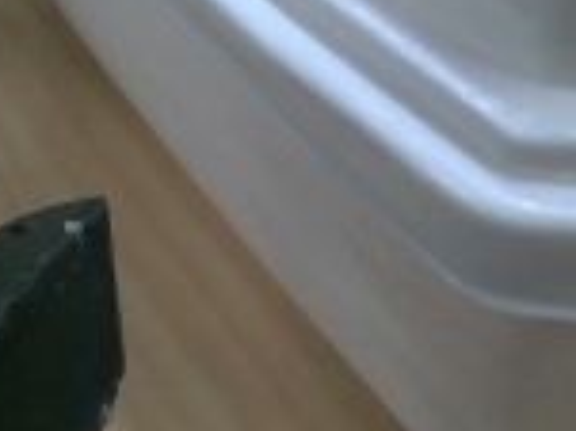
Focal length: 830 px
The point at 162,371 and the point at 9,165: which of them is farther from the lens? Answer in a sentence.

In terms of distance to the camera, between the point at 162,371 and the point at 9,165 the larger belongs to the point at 9,165.

In terms of distance from the camera, by what margin does the point at 146,204 exceed the point at 345,383? A rough figure will do. Answer in a sentence.

The front-to-back separation from the point at 345,383 back to the point at 146,204 is 4 cm.

What distance is the point at 154,188 from the camera at? A rough figure will do. Answer in a sentence.

Along the camera's viewing axis, the point at 154,188 is 22 cm out.

What depth would a depth sensor at the camera report for the point at 59,162? A rough figure will do. Answer in a sentence.

Measured from the camera, the point at 59,162 is 23 cm away.

